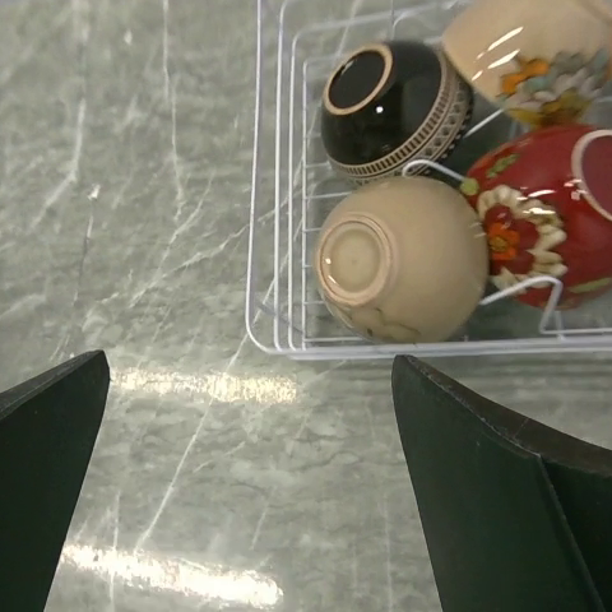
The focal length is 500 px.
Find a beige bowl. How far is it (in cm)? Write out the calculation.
Pixel: (400, 255)
Endpoints: (314, 260), (487, 260)
Size in the image = 487 - 314 = 173 px
True size ~ 10.1 cm
Depth = focal length * true size / size in the image = 500 * 10.1 / 173 = 29.2 cm
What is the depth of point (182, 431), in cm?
39.9
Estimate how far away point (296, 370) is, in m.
0.390
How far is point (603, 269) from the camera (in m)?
0.274
